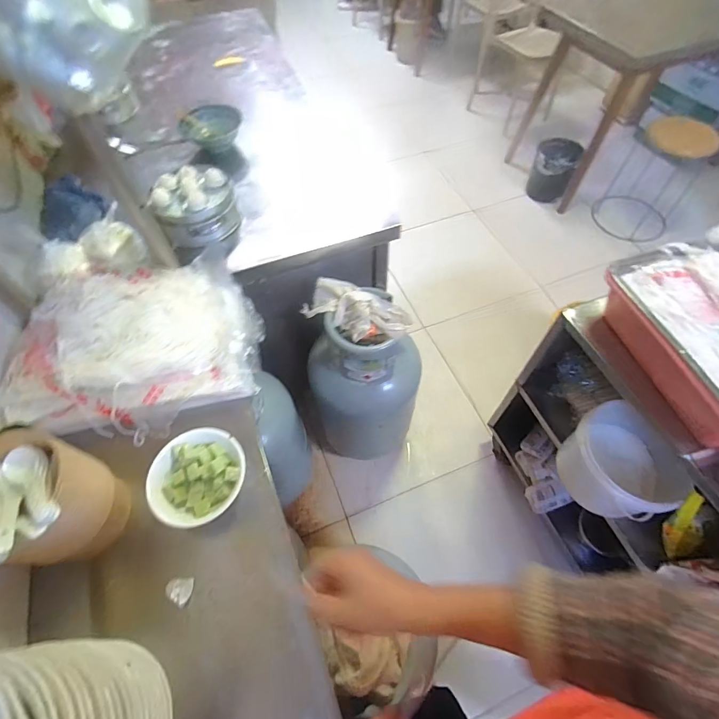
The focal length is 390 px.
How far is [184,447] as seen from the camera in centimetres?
63.1

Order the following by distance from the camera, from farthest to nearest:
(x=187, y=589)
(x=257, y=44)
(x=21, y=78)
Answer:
(x=257, y=44) → (x=187, y=589) → (x=21, y=78)

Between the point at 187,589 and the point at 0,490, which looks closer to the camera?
the point at 0,490

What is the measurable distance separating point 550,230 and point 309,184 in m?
1.277

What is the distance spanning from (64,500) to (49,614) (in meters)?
0.237

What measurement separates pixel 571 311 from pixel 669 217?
5.353 feet

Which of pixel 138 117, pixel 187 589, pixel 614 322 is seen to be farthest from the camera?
pixel 138 117

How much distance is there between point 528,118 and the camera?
2128mm

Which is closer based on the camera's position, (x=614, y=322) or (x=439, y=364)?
(x=614, y=322)

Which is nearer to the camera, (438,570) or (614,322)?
(614,322)

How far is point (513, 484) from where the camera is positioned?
1338 millimetres

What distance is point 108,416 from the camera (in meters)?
0.643

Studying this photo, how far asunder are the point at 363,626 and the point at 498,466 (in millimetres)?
1138

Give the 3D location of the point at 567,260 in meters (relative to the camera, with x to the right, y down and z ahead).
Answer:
(1.064, -0.507, 2.020)

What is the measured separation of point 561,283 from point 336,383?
1574 millimetres

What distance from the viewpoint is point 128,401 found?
63.7 centimetres

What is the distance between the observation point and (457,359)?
1.577 m

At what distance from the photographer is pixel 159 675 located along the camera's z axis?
471 millimetres

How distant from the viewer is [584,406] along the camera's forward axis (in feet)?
3.262

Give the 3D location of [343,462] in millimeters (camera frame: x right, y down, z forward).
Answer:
(-58, 366, 1399)

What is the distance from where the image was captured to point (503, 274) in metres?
1.534

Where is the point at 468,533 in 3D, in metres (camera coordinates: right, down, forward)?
(0.360, 0.576, 1.309)

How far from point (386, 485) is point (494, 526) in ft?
1.230
